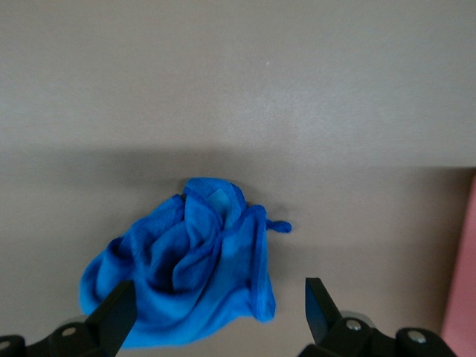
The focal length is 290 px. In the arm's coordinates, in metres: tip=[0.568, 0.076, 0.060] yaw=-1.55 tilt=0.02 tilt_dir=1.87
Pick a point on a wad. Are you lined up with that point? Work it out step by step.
Wad: pixel (187, 276)
Going straight down, the gripper lands at: (222, 274)
Gap right in the image ~ -0.021 m
Gap up in the image ~ 0.000 m
Image right, in the arm's axes = (cos(yaw), sin(yaw)) = (cos(-1.55), sin(-1.55)) = (0.021, -1.000)
Image up, in the arm's axes = (-sin(yaw), cos(yaw)) = (1.000, 0.021)
Move = gap right * image right + gap up * image up = -0.021 * (0.021, -1.000) + 0.000 * (1.000, 0.021) = (0.000, 0.021) m
Goal = tip + move = (0.568, 0.076) + (0.000, 0.021) = (0.568, 0.097) m
Distance to move = sqrt(0.000**2 + 0.021**2) = 0.021 m
Lined up (within 0.02 m)? 0.021 >= 0.02, so no
